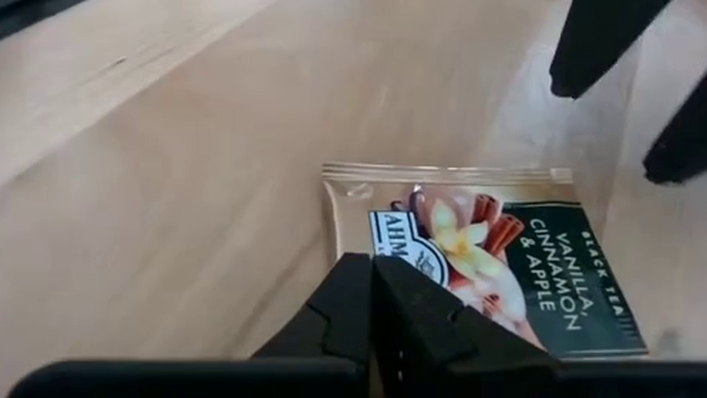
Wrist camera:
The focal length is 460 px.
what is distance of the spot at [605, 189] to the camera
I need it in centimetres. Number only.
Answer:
14.8
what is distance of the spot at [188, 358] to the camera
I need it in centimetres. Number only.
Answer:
8.9
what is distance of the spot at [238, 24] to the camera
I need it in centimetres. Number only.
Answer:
15.0
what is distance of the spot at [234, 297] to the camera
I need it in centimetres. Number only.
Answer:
9.8
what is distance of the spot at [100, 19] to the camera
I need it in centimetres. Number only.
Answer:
13.6
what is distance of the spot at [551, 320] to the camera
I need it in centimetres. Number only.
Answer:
11.4
